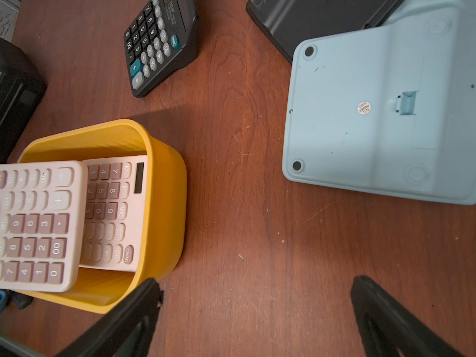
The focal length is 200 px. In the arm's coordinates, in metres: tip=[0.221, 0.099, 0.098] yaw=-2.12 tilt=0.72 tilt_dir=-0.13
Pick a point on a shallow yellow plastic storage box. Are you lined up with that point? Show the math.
Shallow yellow plastic storage box: pixel (117, 138)
Spot straight below the gripper: (293, 254)
Error right in the picture ≈ -0.179 m
Error up in the picture ≈ 0.106 m
Picture right, in the arm's axes = (cos(yaw), sin(yaw)) = (cos(-2.12), sin(-2.12)) = (-0.522, -0.853)
Picture up, in the arm's axes = (-sin(yaw), cos(yaw)) = (0.853, -0.522)
Move = error right · picture right + error up · picture up = -0.179 · (-0.522, -0.853) + 0.106 · (0.853, -0.522) = (0.184, 0.097) m
Target = tip + move = (0.221, 0.099) + (0.184, 0.097) = (0.405, 0.196) m
Distance to move = √(0.184² + 0.097²) = 0.208 m
Lined up (within 0.02 m)? 0.208 ≥ 0.02, so no
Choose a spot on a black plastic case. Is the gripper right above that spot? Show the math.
Black plastic case: pixel (292, 21)
Spot straight below the gripper: (293, 254)
Error right in the picture ≈ 0.009 m
Error up in the picture ≈ 0.199 m
Picture right, in the arm's axes = (cos(yaw), sin(yaw)) = (cos(-2.12), sin(-2.12)) = (-0.522, -0.853)
Picture up, in the arm's axes = (-sin(yaw), cos(yaw)) = (0.853, -0.522)
Move = error right · picture right + error up · picture up = 0.009 · (-0.522, -0.853) + 0.199 · (0.853, -0.522) = (0.165, -0.112) m
Target = tip + move = (0.221, 0.099) + (0.165, -0.112) = (0.386, -0.013) m
Distance to move = √(0.165² + (-0.112)²) = 0.199 m
Lined up (within 0.02 m)? 0.199 ≥ 0.02, so no
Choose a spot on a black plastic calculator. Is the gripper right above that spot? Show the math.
Black plastic calculator: pixel (161, 32)
Spot straight below the gripper: (293, 254)
Error right in the picture ≈ -0.160 m
Error up in the picture ≈ 0.246 m
Picture right, in the arm's axes = (cos(yaw), sin(yaw)) = (cos(-2.12), sin(-2.12)) = (-0.522, -0.853)
Picture up, in the arm's axes = (-sin(yaw), cos(yaw)) = (0.853, -0.522)
Move = error right · picture right + error up · picture up = -0.160 · (-0.522, -0.853) + 0.246 · (0.853, -0.522) = (0.293, 0.008) m
Target = tip + move = (0.221, 0.099) + (0.293, 0.008) = (0.514, 0.107) m
Distance to move = √(0.293² + 0.008²) = 0.293 m
Lined up (within 0.02 m)? 0.293 ≥ 0.02, so no
